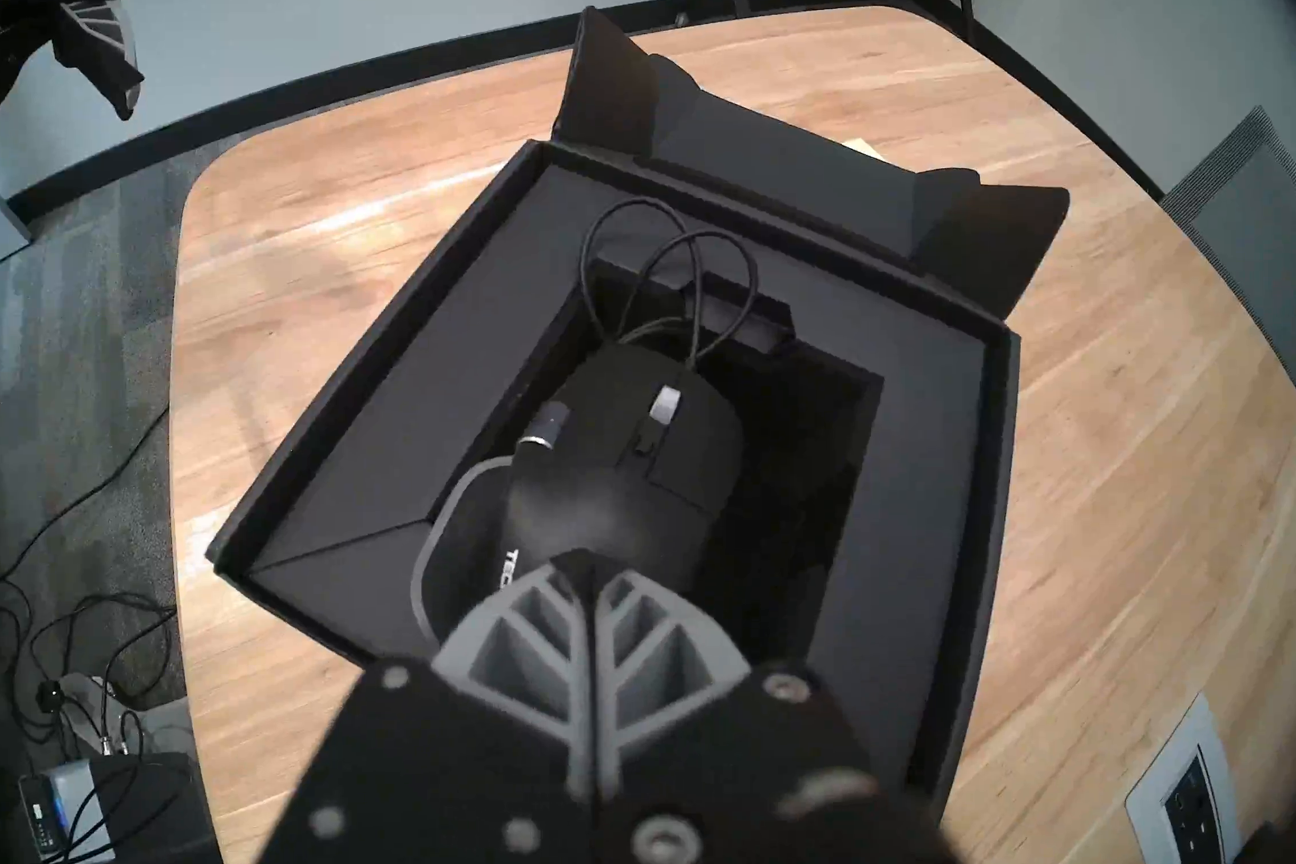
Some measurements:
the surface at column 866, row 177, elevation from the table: 1.7 centimeters
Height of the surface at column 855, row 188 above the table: 1.8 centimeters
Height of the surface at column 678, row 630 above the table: 21.9 centimeters
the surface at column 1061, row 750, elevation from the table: 0.0 centimeters
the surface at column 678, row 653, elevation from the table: 21.7 centimeters
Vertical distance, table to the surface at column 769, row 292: 14.6 centimeters
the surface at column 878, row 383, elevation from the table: 14.5 centimeters
